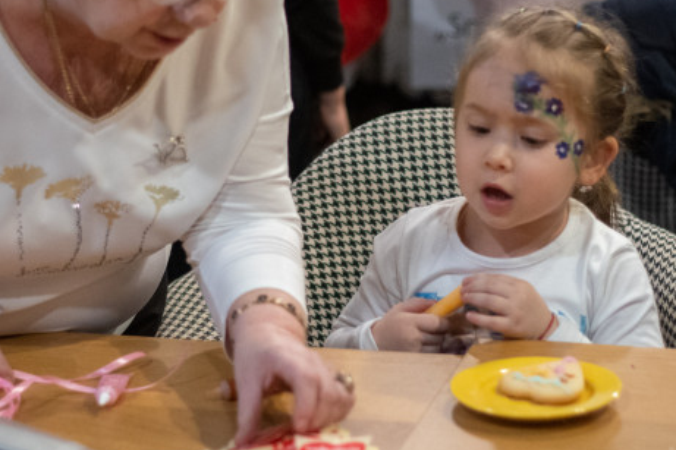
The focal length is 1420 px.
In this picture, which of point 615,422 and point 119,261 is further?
point 119,261

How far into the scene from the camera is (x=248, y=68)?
5.24 ft

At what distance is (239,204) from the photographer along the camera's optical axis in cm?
164

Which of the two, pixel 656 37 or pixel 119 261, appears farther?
pixel 656 37

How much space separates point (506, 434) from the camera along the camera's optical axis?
4.31 ft

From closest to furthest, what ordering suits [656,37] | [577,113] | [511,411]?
[511,411], [577,113], [656,37]

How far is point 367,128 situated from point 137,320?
1.82ft

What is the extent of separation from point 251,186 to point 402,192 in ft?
1.82

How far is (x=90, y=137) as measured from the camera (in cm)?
150

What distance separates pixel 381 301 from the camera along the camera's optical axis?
200 cm

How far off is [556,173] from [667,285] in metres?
0.35

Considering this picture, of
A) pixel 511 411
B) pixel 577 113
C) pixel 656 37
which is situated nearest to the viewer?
pixel 511 411

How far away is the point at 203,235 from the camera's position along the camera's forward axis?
1.63m

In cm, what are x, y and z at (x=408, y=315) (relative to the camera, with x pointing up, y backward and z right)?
(-11, -167, 8)

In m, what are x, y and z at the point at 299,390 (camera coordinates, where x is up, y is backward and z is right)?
(-0.15, -1.31, -0.04)

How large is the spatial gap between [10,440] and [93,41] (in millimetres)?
471

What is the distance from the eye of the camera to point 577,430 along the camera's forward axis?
4.32 ft

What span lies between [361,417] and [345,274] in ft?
2.69

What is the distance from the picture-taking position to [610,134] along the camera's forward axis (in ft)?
6.48

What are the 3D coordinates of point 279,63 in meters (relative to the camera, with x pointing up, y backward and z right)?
(0.19, -1.63, -0.07)

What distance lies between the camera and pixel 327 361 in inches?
59.0

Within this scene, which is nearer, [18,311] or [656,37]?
[18,311]

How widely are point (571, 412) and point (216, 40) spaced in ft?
1.88
